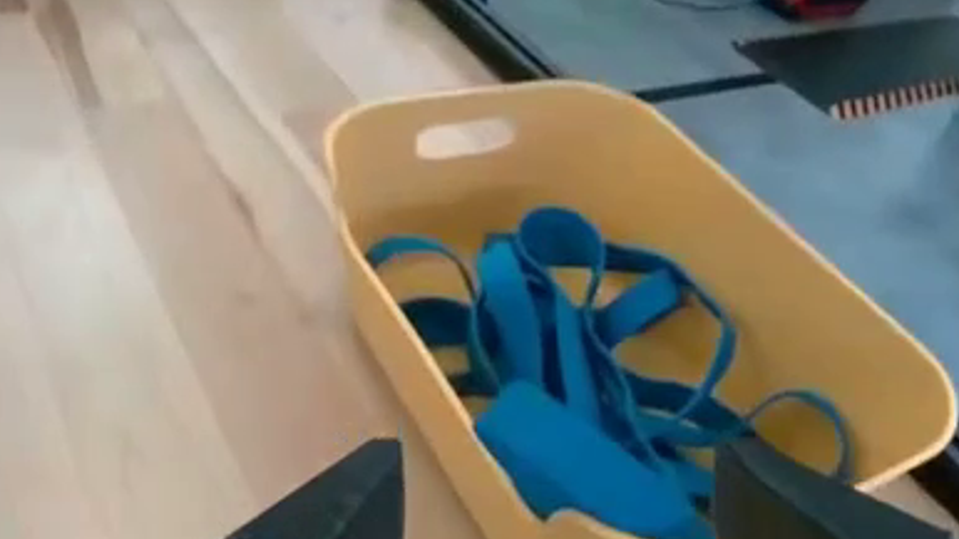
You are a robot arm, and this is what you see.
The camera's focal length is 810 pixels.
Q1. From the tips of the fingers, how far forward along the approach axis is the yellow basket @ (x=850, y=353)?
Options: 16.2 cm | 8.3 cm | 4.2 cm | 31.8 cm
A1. 16.2 cm

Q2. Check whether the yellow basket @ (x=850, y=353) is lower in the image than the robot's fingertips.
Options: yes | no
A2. no

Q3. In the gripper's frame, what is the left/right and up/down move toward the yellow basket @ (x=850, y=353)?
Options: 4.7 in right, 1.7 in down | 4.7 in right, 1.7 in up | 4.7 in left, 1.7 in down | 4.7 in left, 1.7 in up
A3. 4.7 in right, 1.7 in down

